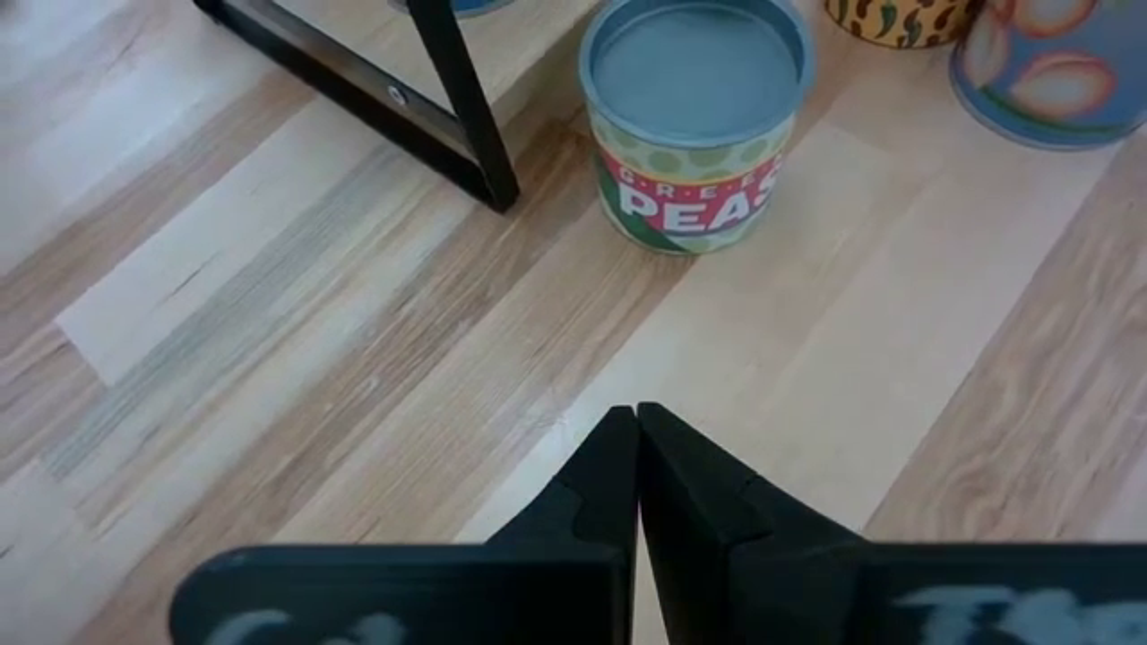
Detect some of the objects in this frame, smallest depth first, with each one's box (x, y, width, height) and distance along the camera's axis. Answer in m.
- yellow patterned can: [581, 0, 234, 254], 0.161 m
- black metal wooden shelf: [194, 0, 326, 213], 0.181 m
- blue can with peaches: [952, 0, 195, 149], 0.183 m

